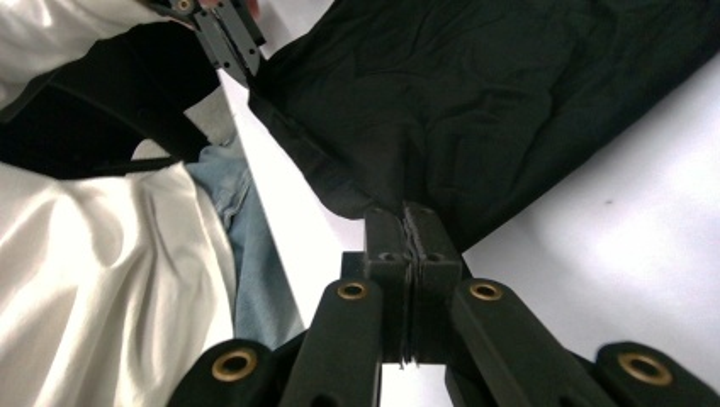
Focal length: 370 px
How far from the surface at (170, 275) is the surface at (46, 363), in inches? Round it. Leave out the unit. 4
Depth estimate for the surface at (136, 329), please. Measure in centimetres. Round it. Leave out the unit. 28
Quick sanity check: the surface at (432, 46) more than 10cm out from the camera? yes
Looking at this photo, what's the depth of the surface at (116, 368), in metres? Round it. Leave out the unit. 0.27
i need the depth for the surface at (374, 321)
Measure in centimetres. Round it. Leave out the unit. 6
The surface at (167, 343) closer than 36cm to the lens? yes
